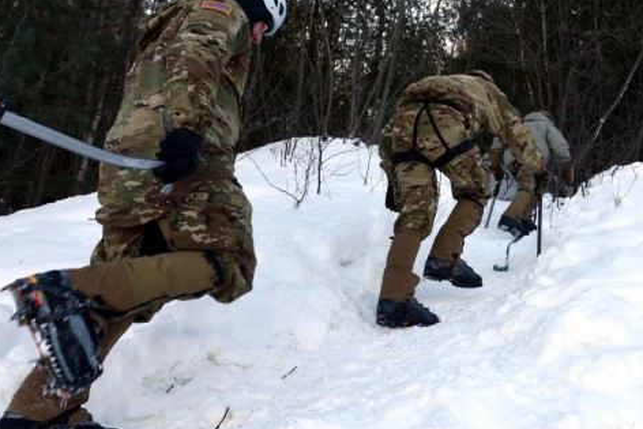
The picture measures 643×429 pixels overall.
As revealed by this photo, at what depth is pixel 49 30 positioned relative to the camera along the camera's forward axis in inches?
510

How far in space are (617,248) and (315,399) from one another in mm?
2234

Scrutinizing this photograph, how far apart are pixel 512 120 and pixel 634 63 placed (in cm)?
1185

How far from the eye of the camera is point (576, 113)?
9.61m

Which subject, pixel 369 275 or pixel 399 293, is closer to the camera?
pixel 399 293

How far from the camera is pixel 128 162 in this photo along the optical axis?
210cm

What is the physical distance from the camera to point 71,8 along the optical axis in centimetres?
1295

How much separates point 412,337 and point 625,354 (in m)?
1.19

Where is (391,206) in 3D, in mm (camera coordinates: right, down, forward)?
(462, -53, 4157)

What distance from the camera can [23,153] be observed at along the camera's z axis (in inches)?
521

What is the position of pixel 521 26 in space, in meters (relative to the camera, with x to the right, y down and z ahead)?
(4.53, -4.26, 14.31)

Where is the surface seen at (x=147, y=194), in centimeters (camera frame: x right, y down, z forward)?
(-60, -7, 223)

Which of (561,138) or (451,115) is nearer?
(451,115)

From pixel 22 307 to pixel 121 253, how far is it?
0.54 m

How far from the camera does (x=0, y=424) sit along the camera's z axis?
1896mm

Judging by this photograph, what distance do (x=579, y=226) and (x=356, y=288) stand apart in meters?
1.89

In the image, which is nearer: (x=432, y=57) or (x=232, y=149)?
(x=232, y=149)

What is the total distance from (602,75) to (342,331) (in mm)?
12582

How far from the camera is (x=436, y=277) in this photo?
160 inches

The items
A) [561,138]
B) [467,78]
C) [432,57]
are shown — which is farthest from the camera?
[432,57]

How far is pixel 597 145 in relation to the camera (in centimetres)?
965

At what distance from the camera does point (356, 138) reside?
36.9 feet

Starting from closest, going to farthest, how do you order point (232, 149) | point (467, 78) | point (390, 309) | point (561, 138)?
point (232, 149) < point (390, 309) < point (467, 78) < point (561, 138)
